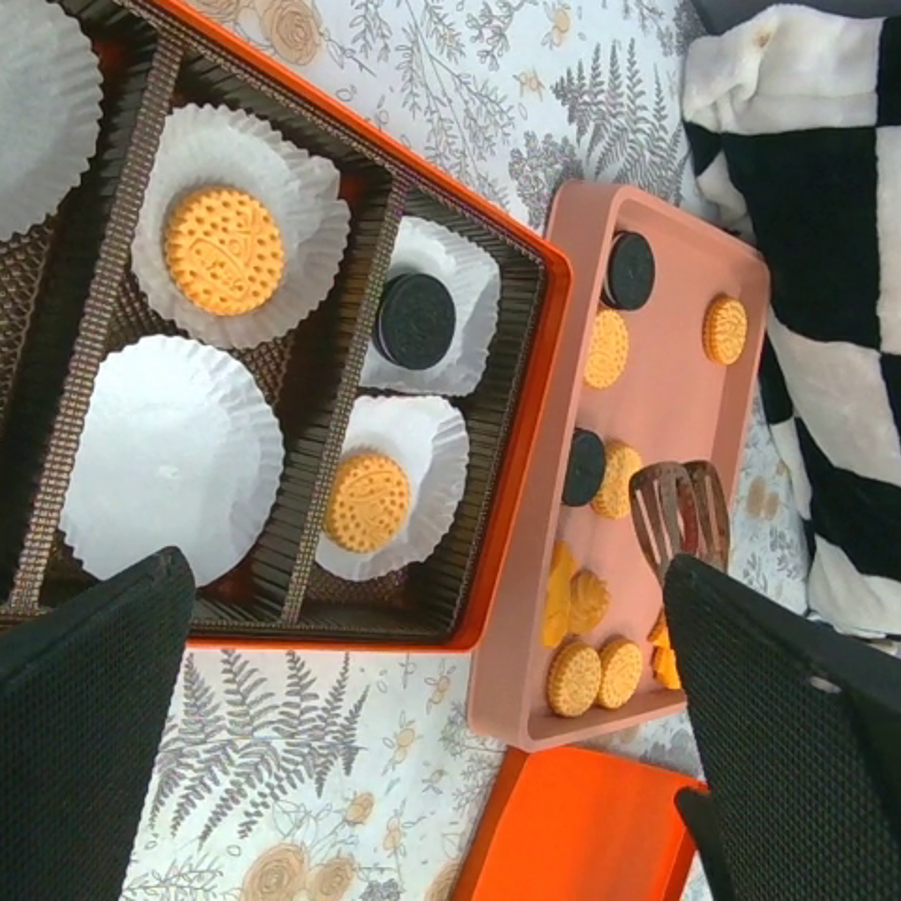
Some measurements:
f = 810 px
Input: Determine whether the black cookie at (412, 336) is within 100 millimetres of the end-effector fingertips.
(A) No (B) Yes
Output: (A)
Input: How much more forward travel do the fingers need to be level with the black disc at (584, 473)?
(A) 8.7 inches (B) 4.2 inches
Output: (A)
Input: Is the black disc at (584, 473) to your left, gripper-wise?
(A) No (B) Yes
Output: (A)
